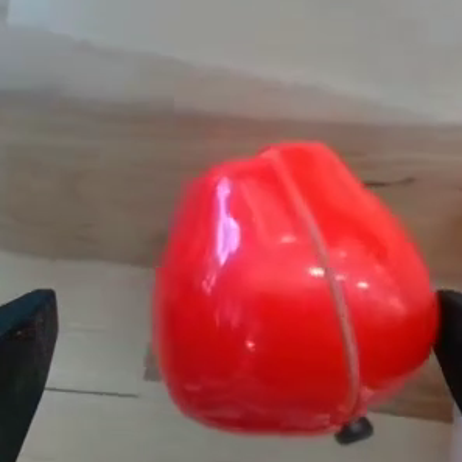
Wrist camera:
The span of the glossy red plastic toy pepper seen at (294, 294) from edge to edge is 5.4 centimetres.
The glossy red plastic toy pepper seen at (294, 294) is at a depth of 8.7 centimetres.
